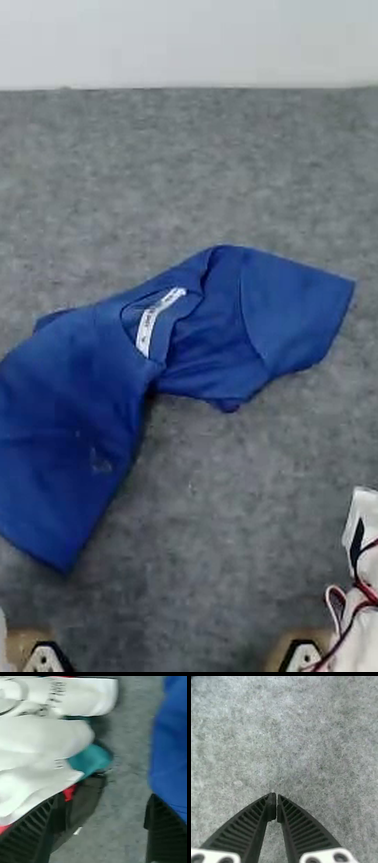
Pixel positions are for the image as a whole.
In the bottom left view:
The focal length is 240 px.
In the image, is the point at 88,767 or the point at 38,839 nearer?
the point at 38,839

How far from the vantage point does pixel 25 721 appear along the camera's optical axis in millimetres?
228

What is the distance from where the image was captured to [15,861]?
84mm

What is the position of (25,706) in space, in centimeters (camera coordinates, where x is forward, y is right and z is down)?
(23.6, -6.9, -6.4)

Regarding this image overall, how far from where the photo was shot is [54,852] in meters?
0.334

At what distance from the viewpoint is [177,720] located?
0.279m

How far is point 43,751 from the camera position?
0.231m

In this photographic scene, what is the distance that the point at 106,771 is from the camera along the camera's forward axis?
31.6cm

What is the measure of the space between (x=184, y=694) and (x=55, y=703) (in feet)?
0.487

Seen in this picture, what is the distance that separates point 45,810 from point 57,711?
163 mm

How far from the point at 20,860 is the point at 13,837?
0.041 ft

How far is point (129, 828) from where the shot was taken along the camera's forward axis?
0.294 m

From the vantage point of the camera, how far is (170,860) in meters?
0.087

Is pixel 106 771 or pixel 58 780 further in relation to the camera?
pixel 106 771

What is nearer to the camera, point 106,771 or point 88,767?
point 88,767

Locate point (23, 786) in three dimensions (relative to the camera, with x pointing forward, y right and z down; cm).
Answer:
(23.5, -7.0, 1.7)

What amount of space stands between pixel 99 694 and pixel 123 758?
0.087 m
